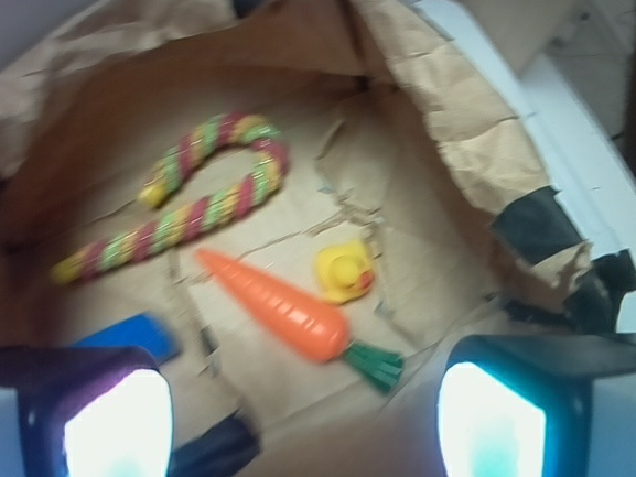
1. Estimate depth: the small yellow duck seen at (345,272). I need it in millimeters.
198
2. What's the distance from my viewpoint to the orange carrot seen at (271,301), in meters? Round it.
0.19
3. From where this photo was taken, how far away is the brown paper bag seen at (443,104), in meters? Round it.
0.13
